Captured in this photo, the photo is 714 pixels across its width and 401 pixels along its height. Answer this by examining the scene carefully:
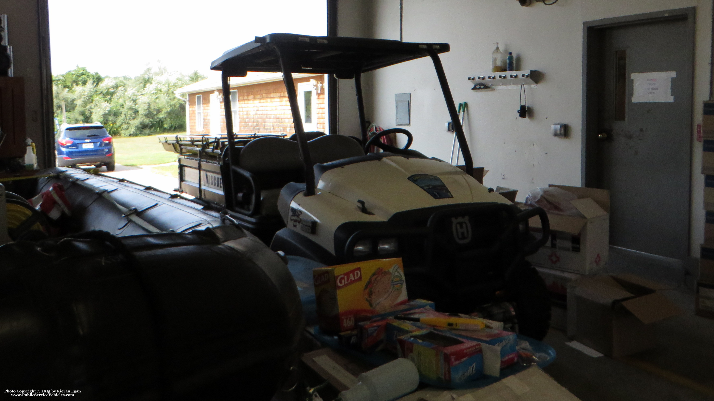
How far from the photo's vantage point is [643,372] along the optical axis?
2826 millimetres

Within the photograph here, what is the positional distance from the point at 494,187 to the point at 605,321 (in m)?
3.35

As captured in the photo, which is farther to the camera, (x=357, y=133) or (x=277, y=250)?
(x=357, y=133)

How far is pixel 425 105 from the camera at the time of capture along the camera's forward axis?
7172 millimetres

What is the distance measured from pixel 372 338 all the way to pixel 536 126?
4504 millimetres

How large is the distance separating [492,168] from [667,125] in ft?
6.50

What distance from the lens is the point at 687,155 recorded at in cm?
440

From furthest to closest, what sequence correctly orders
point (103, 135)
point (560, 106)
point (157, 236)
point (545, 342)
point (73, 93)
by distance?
point (103, 135) → point (73, 93) → point (560, 106) → point (545, 342) → point (157, 236)

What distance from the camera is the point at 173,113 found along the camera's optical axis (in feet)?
34.8

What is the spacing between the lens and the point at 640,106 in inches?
190

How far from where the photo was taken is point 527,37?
5680 mm

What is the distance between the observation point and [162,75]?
9.81m

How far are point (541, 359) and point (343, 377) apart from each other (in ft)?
2.09

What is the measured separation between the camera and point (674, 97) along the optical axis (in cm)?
455

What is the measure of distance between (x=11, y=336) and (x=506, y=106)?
18.5 feet

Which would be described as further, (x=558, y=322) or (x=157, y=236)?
(x=558, y=322)

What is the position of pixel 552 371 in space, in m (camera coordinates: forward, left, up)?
(2.86, -1.01, -0.88)

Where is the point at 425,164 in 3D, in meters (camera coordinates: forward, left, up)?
(2.94, -0.36, 0.19)

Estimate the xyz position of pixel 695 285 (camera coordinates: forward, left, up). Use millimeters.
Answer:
(3861, -2352, -590)

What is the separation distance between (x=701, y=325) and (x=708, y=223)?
0.69 meters

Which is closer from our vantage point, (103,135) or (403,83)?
(403,83)

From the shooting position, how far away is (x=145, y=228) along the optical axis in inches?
97.3

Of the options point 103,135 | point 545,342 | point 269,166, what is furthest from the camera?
point 103,135
